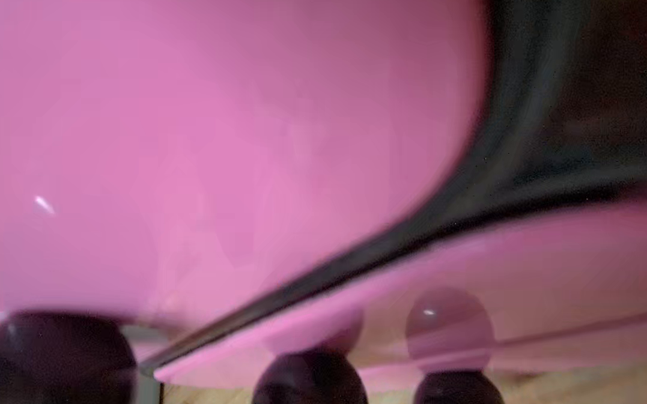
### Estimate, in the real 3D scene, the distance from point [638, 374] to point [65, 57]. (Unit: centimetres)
Around 16.1 cm, point to point.

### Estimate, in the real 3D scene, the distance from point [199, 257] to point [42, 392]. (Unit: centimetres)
Around 3.5 cm, point to point.

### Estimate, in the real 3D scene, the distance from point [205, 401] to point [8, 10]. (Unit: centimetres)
Around 43.3 cm, point to point.

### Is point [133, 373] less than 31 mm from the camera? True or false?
False

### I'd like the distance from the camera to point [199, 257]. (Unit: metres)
About 0.057 m from the camera.

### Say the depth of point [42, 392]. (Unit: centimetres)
Somewhere near 6.1 cm.

